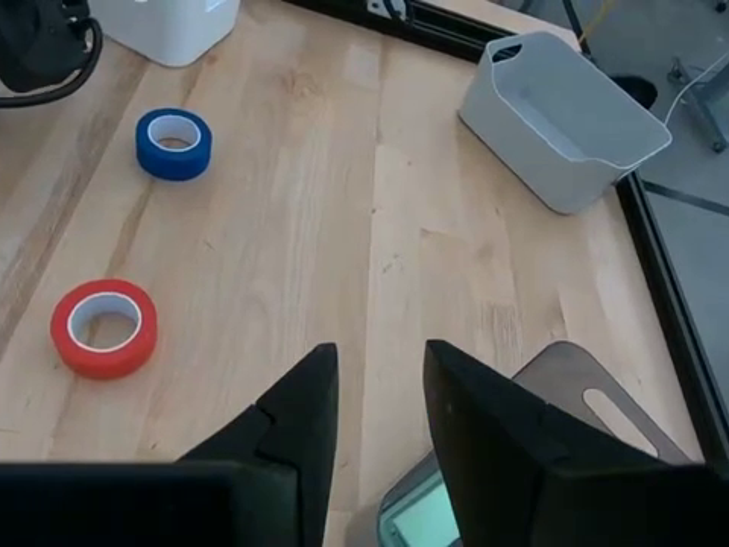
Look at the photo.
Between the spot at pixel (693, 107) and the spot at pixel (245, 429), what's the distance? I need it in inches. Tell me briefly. Best guess: 133.1in.
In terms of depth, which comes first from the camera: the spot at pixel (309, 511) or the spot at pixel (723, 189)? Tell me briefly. It's the spot at pixel (309, 511).
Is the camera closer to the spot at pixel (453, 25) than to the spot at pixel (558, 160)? No.
